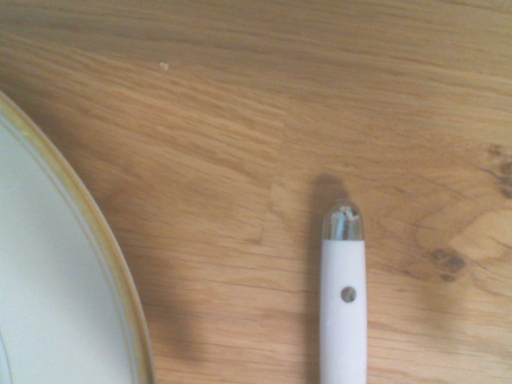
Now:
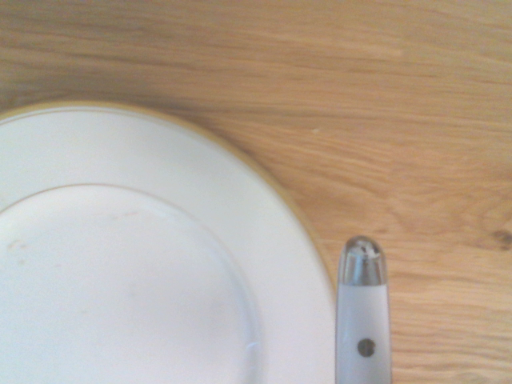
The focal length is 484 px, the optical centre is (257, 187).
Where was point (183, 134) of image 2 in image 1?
out of view
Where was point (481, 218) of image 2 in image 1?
[418, 225]
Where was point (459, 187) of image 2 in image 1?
[387, 175]
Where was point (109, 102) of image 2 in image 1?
out of view
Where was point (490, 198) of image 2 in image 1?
[435, 195]
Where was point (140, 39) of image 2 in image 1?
out of view
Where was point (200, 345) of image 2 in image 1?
out of view
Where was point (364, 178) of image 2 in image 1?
[236, 151]
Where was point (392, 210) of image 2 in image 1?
[278, 207]
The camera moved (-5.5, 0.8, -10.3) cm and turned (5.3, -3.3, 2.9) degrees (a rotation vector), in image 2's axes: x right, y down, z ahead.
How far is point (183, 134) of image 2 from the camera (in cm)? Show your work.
Same point in image 1: out of view, so can't triangulate
Depth by eye ~ 24.7 cm
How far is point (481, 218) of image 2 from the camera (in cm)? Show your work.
Same point in image 1: (418, 225)
Lens distortion: small
Without the rotation = (418, 225) rotated by (-5.3, 3.3, -2.9) degrees = (455, 263)
Disparity in y = 263 - 218 = 45 px
Pixels from centre = 263 - 187 = 76 px
Depth = (focal length * move down - pixels from centre * move ahead) / disparity = (484 * 0.8 - 76 * (-10.3)) / 45 = (387.2 - (-782.8)) / 45 = 1170 / 45 = 26.0 cm
